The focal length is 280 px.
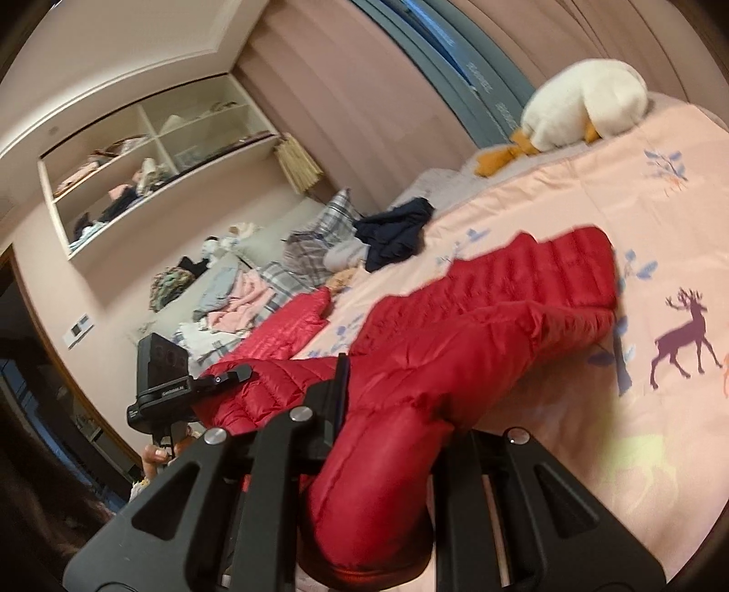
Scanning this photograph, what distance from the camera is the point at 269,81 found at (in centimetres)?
157.5

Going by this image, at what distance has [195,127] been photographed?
4.708ft

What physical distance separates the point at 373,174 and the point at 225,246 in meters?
1.048

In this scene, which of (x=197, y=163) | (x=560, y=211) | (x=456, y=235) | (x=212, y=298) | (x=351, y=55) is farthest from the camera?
(x=197, y=163)

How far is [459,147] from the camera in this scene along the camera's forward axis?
4.382ft

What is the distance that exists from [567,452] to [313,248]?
4.280 ft

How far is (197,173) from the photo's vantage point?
1383 mm

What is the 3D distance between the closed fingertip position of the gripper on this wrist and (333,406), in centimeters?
4.6

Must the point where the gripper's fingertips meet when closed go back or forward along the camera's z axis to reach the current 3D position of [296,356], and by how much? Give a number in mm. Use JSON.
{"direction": "forward", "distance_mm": 690}

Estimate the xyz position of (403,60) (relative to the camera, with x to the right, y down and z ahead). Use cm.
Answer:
(20.5, -122.7, 111.9)

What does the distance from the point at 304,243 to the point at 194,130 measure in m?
1.263

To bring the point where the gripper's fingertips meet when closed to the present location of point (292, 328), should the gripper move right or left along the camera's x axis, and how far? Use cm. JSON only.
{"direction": "left", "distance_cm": 23.6}

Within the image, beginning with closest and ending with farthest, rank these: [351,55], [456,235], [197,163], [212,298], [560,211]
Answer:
1. [560,211]
2. [456,235]
3. [212,298]
4. [351,55]
5. [197,163]

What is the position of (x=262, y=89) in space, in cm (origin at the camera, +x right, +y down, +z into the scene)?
(-78.7, -153.3, 164.0)

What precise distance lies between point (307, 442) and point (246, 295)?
1159 millimetres

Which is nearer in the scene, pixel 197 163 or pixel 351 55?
pixel 351 55

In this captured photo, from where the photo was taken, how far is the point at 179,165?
135.6cm

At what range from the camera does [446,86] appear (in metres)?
1.119

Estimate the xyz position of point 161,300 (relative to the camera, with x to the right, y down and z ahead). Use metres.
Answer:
(-1.092, 0.056, 1.220)

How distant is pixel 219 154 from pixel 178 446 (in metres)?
1.796

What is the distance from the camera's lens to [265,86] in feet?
5.280

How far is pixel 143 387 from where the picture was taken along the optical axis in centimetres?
23.1

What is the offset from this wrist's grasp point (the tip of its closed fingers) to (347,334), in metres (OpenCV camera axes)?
(-0.047, 0.078, 0.595)

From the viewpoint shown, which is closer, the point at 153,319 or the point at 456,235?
the point at 456,235

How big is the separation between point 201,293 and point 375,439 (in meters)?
1.421

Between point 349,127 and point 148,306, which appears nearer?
point 148,306

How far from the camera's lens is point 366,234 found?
1.048 m
